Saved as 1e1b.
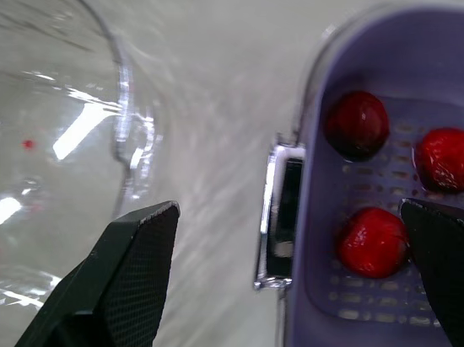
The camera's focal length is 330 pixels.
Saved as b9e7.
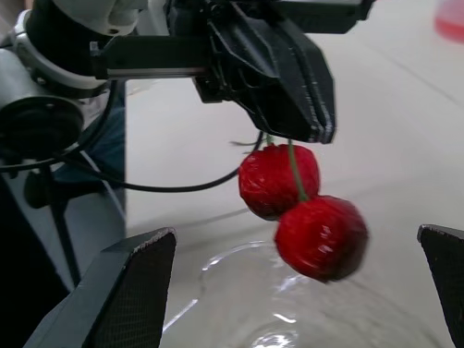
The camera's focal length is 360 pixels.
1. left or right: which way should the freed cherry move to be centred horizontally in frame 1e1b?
left
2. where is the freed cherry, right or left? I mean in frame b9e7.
right
